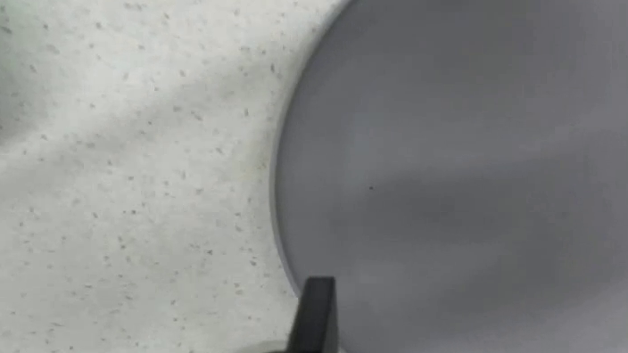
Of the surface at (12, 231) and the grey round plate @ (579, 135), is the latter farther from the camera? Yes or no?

No.

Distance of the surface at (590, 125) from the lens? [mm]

About 268 millimeters.

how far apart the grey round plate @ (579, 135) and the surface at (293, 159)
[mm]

I get 123 millimeters.

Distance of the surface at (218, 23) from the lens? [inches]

10.7 inches or so.

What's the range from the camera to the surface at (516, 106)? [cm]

26.8 centimeters or so.

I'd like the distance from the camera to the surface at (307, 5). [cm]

Approximately 26.4 centimeters.

